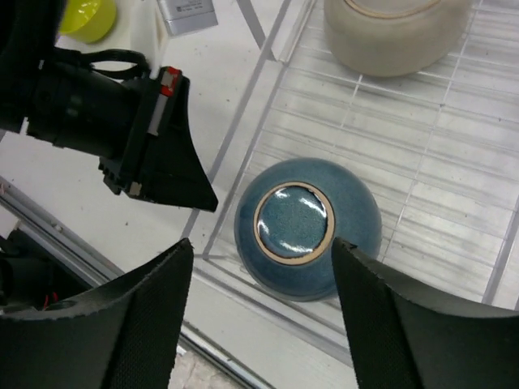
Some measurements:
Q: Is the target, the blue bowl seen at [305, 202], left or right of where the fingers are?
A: right
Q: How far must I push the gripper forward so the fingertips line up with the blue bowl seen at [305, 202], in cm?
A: 8.0 centimetres
